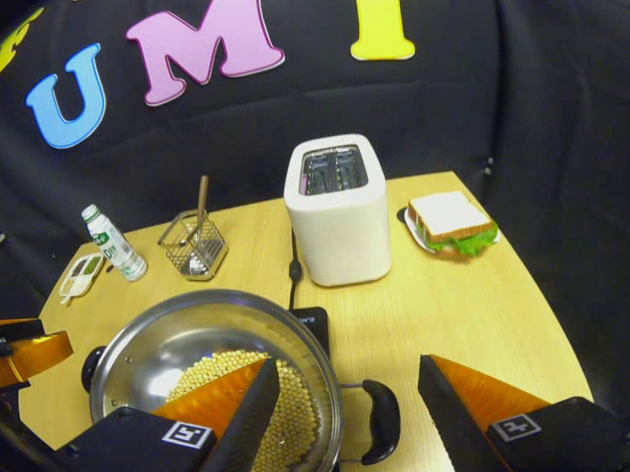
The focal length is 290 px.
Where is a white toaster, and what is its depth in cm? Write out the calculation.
Position in the image: (338, 211)
Edge pixels: (289, 218), (389, 203)
Size in pixels = √((389 − 289)² + (218 − 203)²) = 101 px
Actual size ≈ 11.5 cm
Distance from the camera = focal length × actual size / size in pixels = 290 × 11.5 / 101 = 33.0 cm
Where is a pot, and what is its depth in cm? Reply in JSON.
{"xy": [191, 348], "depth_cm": 23.8}
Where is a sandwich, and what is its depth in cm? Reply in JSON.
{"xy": [453, 225], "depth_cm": 39.3}
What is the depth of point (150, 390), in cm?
20.5
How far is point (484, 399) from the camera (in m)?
0.087
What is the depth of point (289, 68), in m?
0.563
